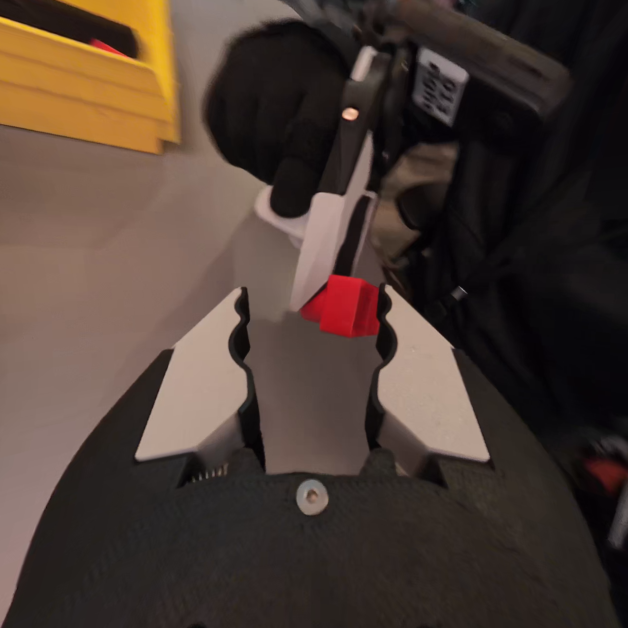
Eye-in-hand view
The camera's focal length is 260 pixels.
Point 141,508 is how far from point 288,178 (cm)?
About 14.4 centimetres.

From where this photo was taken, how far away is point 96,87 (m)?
Looks like 0.222 metres.

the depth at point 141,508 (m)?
That's 0.051 metres.

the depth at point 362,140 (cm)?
I'd say 13.0 centimetres.

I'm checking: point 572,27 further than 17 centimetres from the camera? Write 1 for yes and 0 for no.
1

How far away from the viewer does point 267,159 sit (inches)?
6.6 inches.

